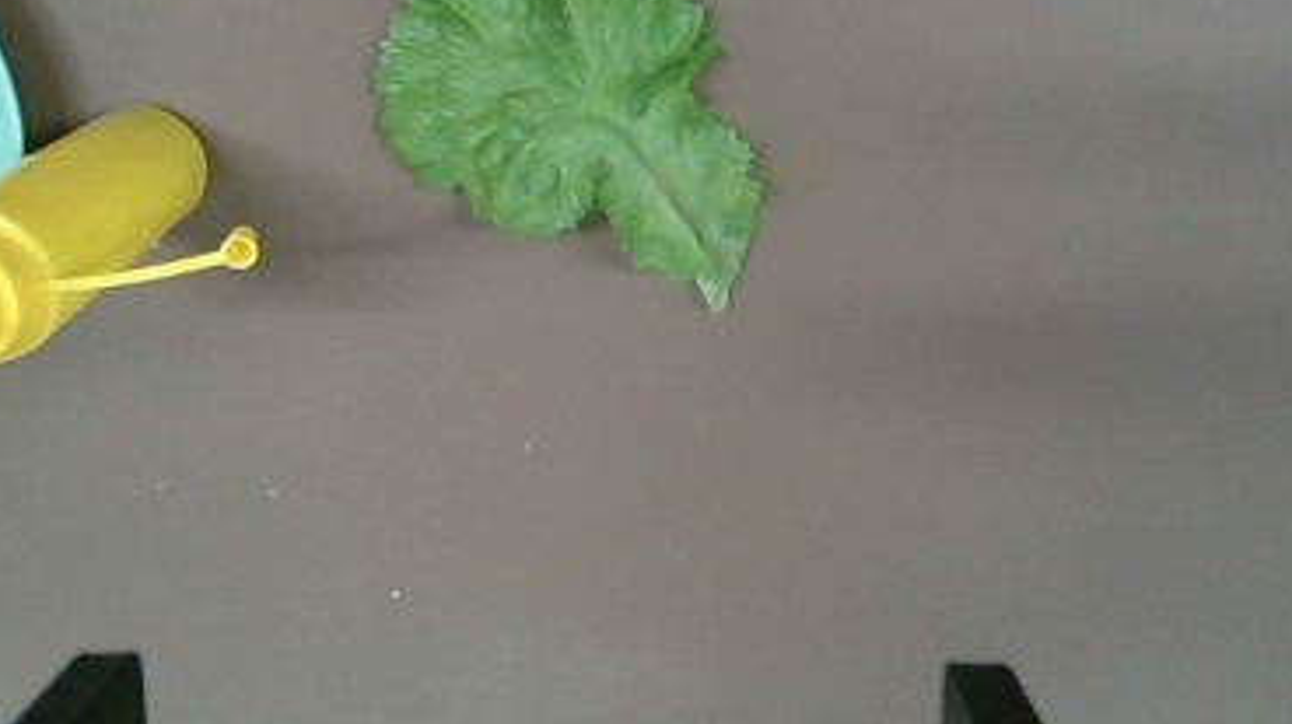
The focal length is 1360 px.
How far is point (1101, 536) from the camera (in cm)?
55.7
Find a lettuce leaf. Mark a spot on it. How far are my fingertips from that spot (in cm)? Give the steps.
Where the fingertips would meet: at (557, 694), depth ≈ 16.4 cm
Lettuce leaf: at (561, 99), depth ≈ 49.5 cm
Ahead = object depth - fingertip depth = 49.5 - 16.4 = 33.1 cm
Right of the fingertips ≈ -2.0 cm
Down from the fingertips ≈ -9.7 cm
Total distance = sqrt(ahead^2 + right^2 + down^2) = sqrt(33.1^2 + (-2.0)^2 + (-9.7)^2) = 34.5 cm
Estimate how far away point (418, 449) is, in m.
0.547
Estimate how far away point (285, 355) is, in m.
0.536
